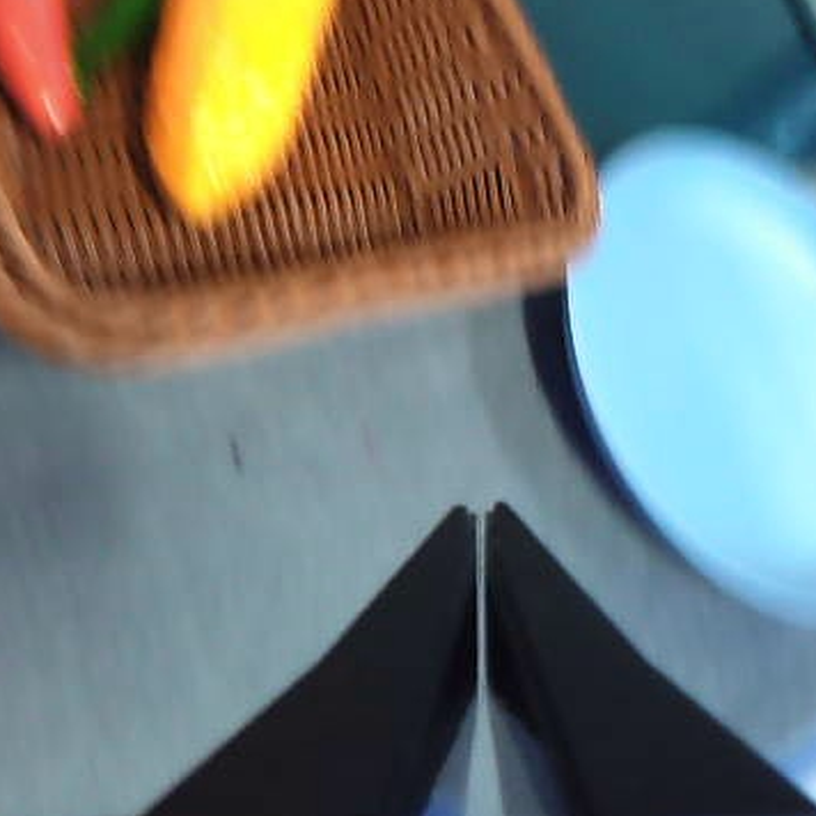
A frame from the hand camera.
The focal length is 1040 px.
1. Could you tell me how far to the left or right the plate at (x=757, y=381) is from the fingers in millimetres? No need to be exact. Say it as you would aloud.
right one hundred seventeen millimetres
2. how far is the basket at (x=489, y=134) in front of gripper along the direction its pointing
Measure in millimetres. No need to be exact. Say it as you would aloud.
two hundred fifty-one millimetres
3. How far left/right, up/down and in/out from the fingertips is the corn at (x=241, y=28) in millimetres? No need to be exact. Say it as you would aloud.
left seventy-two millimetres, up thirty-four millimetres, forward two hundred eight millimetres
